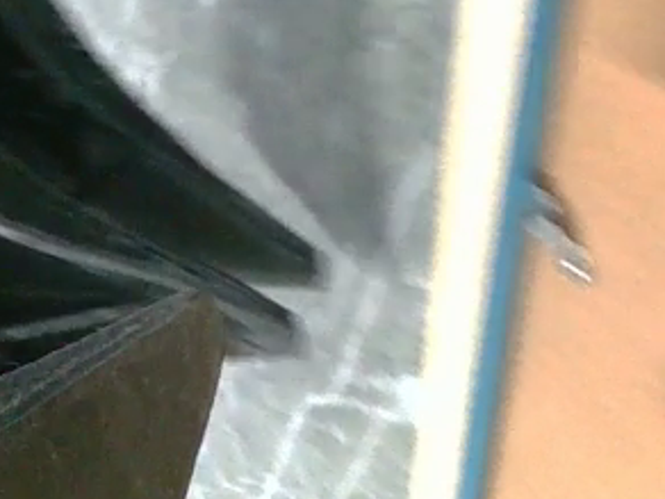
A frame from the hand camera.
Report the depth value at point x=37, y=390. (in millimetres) 111 mm
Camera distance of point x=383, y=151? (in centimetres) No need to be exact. 25 cm
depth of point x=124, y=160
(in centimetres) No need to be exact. 26 cm
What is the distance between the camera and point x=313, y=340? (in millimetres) 323 mm
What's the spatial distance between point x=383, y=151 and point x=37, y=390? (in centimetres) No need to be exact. 16 cm
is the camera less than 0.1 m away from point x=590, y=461 no
